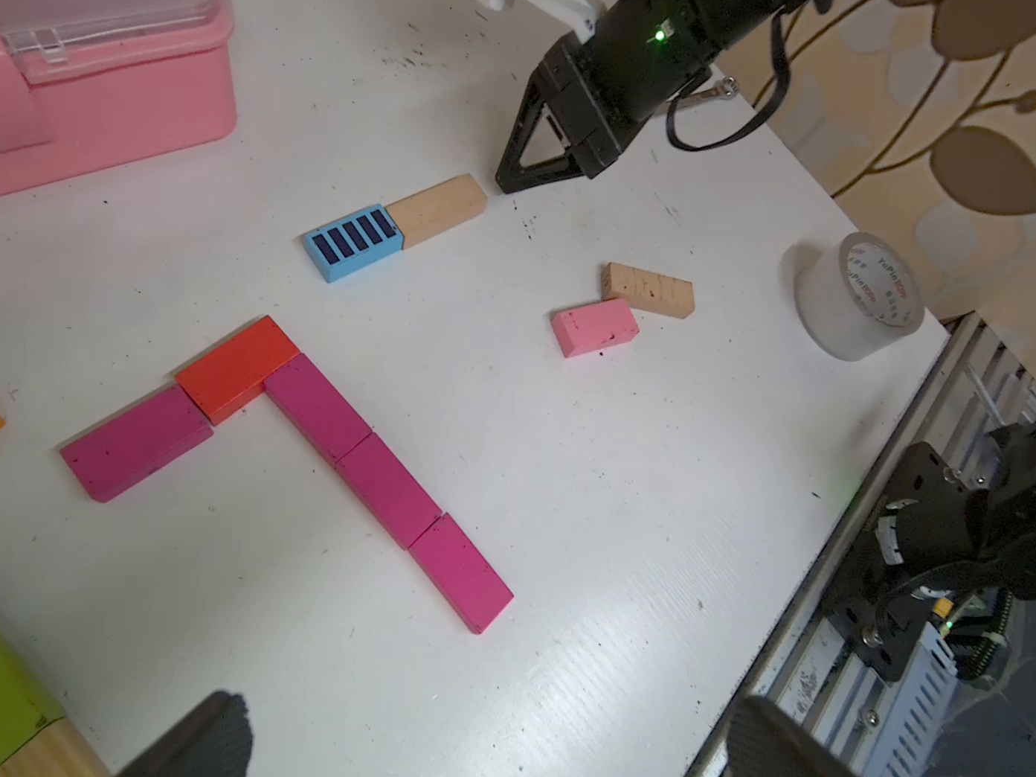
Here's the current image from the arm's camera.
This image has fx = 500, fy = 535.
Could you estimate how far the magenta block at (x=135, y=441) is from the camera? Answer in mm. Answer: 249 mm
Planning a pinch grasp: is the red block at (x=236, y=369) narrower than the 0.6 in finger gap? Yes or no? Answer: no
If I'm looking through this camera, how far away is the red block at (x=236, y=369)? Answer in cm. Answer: 27.3 cm
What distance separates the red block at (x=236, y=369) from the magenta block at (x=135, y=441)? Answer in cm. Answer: 5.8 cm
